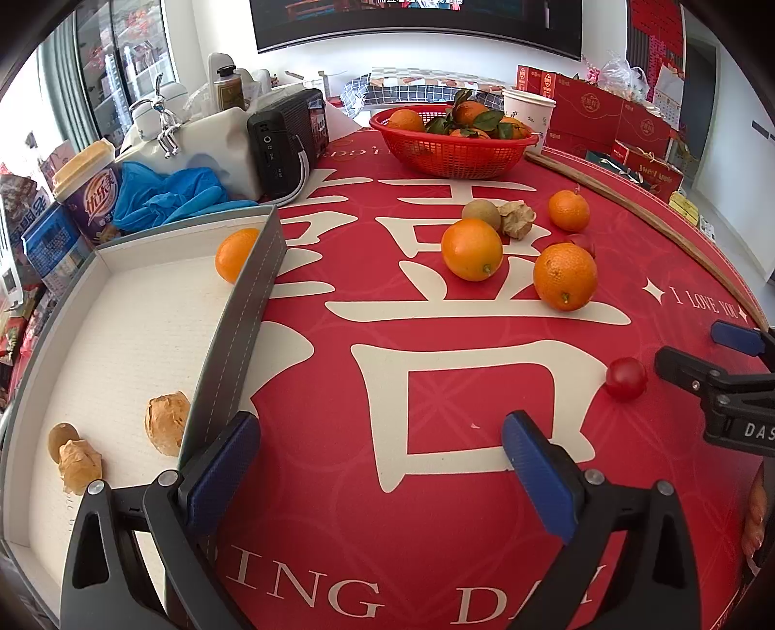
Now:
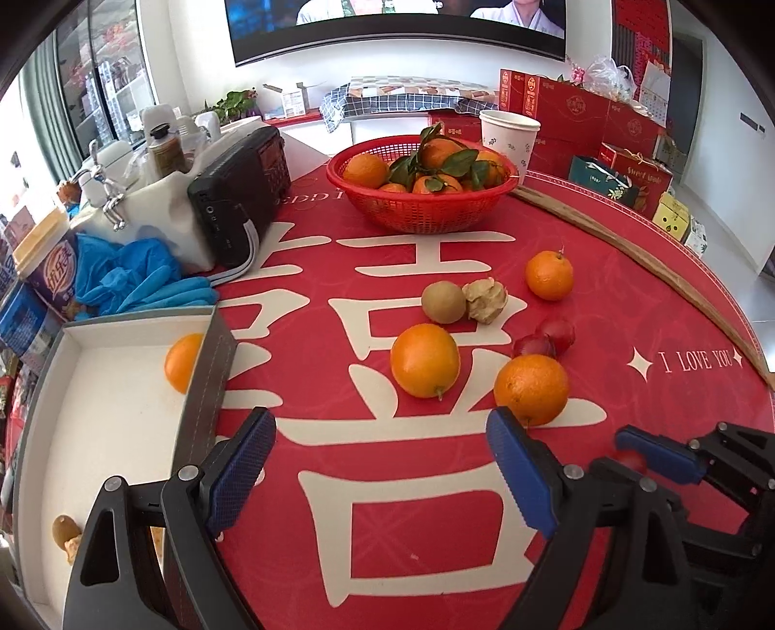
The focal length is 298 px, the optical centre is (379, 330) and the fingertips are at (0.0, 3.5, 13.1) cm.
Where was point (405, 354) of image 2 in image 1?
[455, 241]
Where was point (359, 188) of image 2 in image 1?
[404, 131]
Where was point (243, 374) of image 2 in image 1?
[294, 270]
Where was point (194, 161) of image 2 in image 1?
[250, 104]
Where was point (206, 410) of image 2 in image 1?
[254, 297]
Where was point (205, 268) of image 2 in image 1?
[251, 198]
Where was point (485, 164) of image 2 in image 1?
[509, 125]
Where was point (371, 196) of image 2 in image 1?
[414, 139]
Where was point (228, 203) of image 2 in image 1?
[286, 133]
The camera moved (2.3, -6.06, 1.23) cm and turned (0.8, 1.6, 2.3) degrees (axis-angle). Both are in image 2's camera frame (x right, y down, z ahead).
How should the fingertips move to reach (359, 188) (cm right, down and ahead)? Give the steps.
In image 1: (404, 131)
Lens distortion: too large to triangulate
Depth ≈ 19.9 cm
Right of the camera ≈ -1.5 cm
Down from the camera ≈ -10.4 cm
From the fingertips = (right, down, depth) - fingertips = (-1.5, -10.4, 19.9) - (0.0, 3.5, 13.1) = (-1.5, -13.9, 6.8) cm
Is that point where the fingertips would close? no
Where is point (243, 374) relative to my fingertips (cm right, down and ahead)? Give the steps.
In image 1: (294, 270)
Lens distortion: small
With the camera's turn undone = (294, 270) rotated by (-0.8, -1.6, -2.3) degrees = (283, 277)
Disparity in y = 277 - 374 = -97 px
Pixels from centre = 277 - 330 = -53 px
Depth = (focal length × move down - pixels from centre × move ahead) / disparity = (298 × (-6.06) - (-53) × 1.23) / (-97) = (-1805.88 - (-65.19)) / (-97) = -1740.69 / (-97) = 17.9 cm
Right of the camera ≈ -8.9 cm
Down from the camera ≈ 2.8 cm
From the fingertips = (right, down, depth) - fingertips = (-8.9, 2.8, 17.9) - (0.0, 3.5, 13.1) = (-8.9, -0.7, 4.8) cm
Is that point where the fingertips would close? no
